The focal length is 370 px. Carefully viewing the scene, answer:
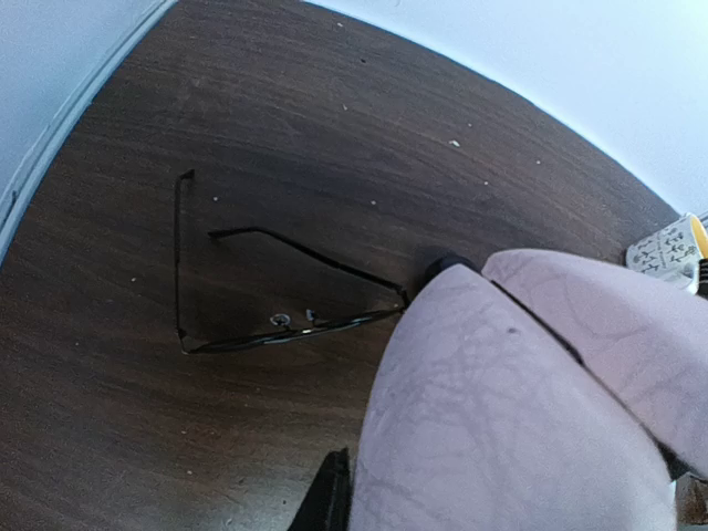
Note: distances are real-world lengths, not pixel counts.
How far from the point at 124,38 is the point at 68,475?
0.417 meters

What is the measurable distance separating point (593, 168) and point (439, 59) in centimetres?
29.8

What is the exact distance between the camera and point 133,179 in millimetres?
243

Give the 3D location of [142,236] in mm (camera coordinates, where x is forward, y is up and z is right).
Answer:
(233, 29, -158)

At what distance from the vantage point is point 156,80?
0.278 metres

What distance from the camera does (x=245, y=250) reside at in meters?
0.259

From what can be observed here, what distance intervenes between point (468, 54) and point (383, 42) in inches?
5.55

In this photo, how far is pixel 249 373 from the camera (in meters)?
0.232

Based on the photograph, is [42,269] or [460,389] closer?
[460,389]

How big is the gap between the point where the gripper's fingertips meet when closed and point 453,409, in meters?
0.044

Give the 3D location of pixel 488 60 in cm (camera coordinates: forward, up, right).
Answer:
(46.8, 32.0, 18.5)

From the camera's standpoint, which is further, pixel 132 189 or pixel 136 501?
pixel 132 189

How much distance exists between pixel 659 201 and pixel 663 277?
0.348 m

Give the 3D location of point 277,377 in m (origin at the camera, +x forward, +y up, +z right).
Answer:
(0.238, -0.067, -0.057)

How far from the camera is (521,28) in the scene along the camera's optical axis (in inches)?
16.06

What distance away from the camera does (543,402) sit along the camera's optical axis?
0.188 ft

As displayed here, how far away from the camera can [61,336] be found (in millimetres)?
190

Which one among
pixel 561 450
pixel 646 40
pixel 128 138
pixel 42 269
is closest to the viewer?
pixel 561 450

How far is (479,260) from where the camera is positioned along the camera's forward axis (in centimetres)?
33.6

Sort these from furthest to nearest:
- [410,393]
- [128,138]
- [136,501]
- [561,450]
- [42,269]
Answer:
[128,138] → [42,269] → [136,501] → [410,393] → [561,450]

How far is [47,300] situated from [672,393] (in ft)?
1.011

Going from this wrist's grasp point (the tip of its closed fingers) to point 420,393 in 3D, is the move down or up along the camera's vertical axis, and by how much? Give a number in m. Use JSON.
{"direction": "up", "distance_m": 0.030}

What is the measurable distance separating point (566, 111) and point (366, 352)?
53.5cm

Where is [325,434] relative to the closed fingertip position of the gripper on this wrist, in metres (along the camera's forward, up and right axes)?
(0.143, -0.053, -0.027)

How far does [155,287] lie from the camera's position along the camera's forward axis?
0.743 ft

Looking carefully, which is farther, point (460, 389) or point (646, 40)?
point (646, 40)

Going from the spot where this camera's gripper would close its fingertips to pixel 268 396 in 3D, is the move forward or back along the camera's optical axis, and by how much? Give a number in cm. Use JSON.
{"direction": "forward", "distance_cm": 13.8}
